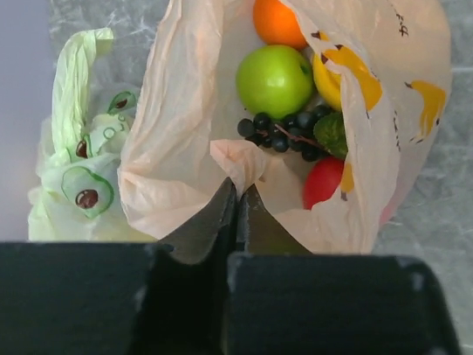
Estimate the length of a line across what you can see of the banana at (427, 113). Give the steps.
True size ≈ 4.2 cm
Edge pixels: (425, 81), (429, 133)
Size in pixels = √((429 - 425)² + (133 - 81)²) = 52 px
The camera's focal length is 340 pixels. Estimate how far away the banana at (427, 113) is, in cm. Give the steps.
Distance from the camera = focal length · true size / size in pixels = 340 · 4.2 / 52 = 27.5 cm
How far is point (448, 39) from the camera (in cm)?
29.3
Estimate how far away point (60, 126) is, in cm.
35.2
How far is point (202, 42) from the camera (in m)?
0.24
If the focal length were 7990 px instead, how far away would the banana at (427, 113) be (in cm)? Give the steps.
Distance from the camera = focal length · true size / size in pixels = 7990 · 4.2 / 52 = 645.3 cm
